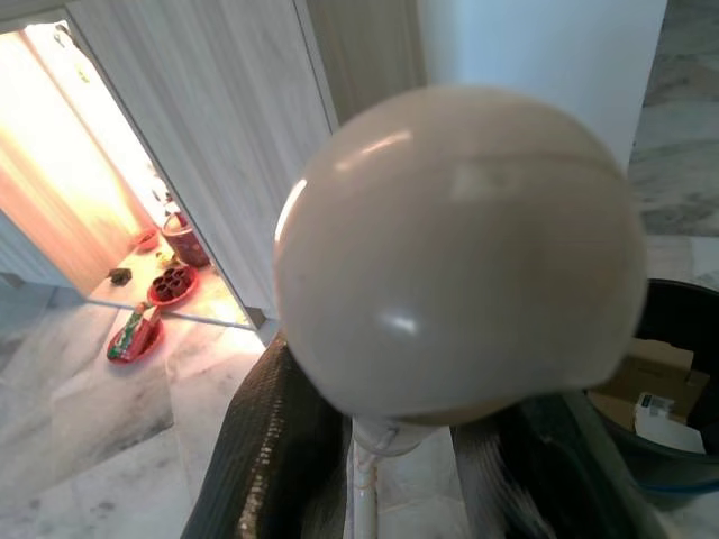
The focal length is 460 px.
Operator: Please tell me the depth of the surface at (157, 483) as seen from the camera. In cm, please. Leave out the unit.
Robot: 90.5
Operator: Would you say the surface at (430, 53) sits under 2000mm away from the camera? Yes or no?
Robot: yes
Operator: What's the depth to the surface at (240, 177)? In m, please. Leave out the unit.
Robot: 0.797
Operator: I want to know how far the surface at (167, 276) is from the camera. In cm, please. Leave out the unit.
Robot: 129.9
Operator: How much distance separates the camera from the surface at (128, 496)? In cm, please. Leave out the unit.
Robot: 89.7
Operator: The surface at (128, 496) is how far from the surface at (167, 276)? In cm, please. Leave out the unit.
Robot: 60.1
